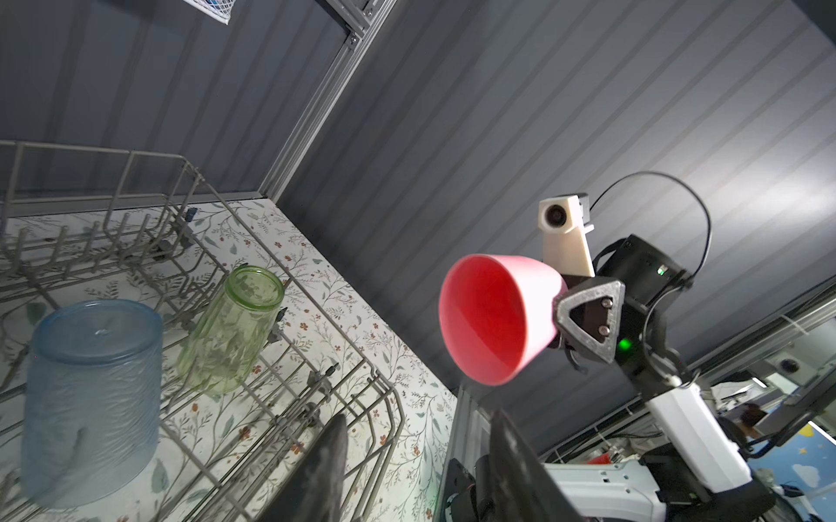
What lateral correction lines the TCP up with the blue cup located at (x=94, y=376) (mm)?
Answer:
219 mm left
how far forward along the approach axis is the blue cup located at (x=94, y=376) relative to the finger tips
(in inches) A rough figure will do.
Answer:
About 3 in
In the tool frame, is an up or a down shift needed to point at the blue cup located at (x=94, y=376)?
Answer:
Down
